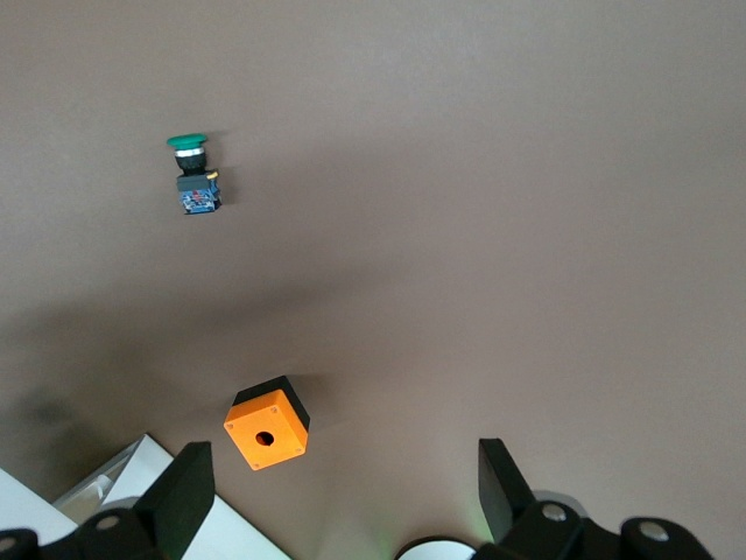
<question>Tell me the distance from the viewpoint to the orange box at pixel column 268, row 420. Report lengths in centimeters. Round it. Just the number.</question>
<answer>53</answer>
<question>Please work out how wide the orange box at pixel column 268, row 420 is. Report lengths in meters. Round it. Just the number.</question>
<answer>0.09</answer>
